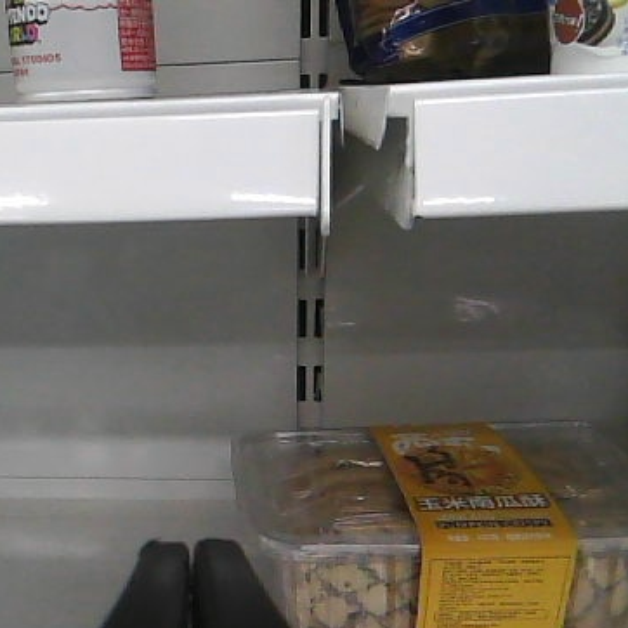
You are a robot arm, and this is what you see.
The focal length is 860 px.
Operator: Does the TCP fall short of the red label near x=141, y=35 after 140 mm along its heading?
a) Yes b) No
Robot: a)
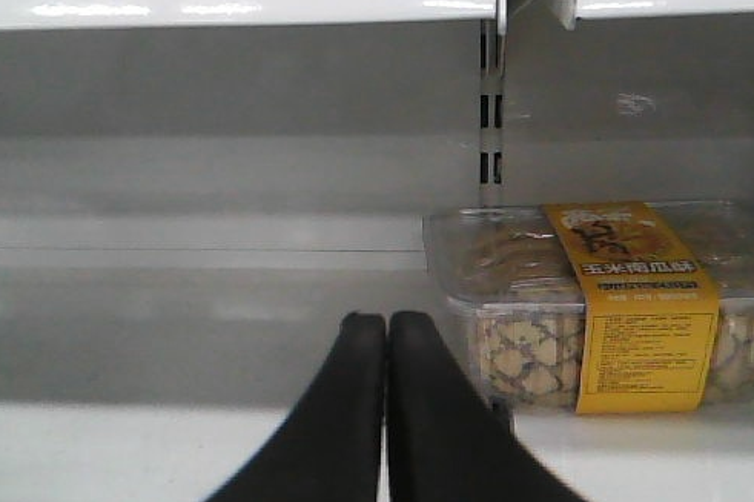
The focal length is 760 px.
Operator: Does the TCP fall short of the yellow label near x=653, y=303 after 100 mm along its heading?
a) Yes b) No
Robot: a)
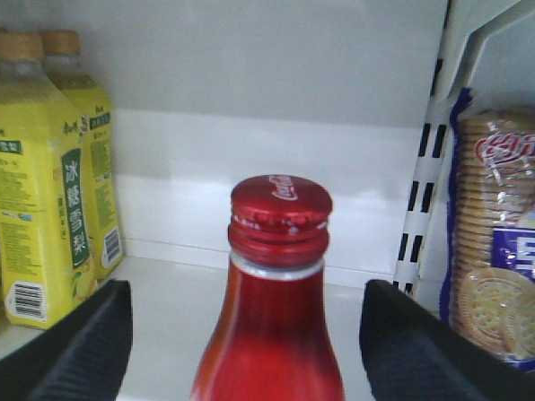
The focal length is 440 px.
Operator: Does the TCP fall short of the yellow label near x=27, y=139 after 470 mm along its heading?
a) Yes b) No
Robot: b)
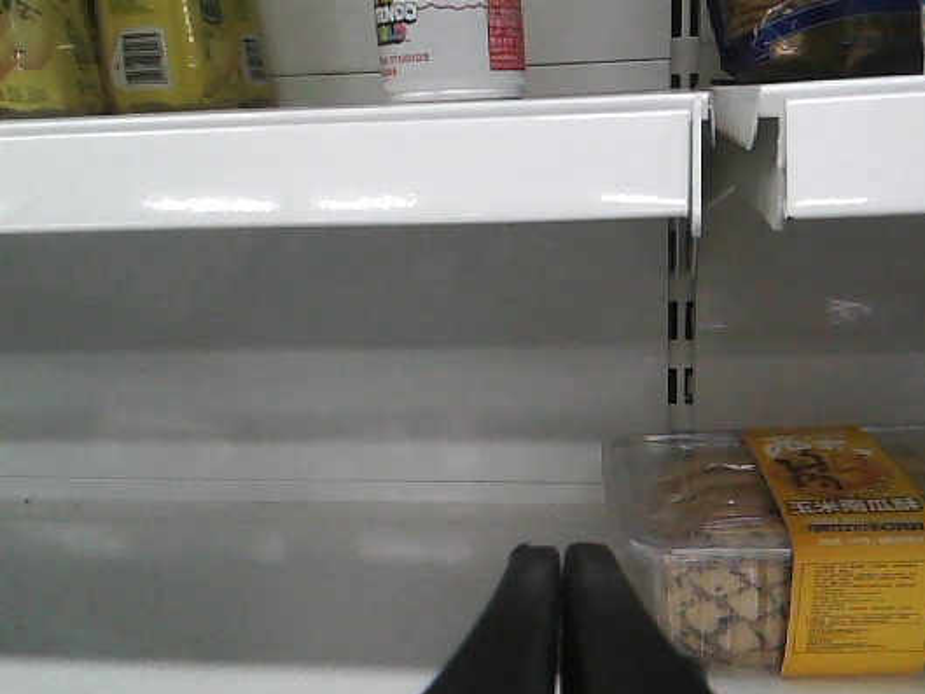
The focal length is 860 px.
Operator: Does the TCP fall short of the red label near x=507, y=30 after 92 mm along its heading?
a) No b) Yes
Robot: b)
